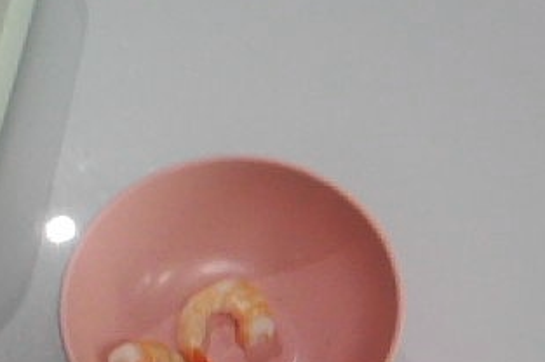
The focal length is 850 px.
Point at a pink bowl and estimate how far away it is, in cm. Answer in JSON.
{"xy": [199, 223], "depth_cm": 38.9}
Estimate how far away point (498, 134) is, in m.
0.46
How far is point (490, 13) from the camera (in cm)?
50.4
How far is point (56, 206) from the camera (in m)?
0.44
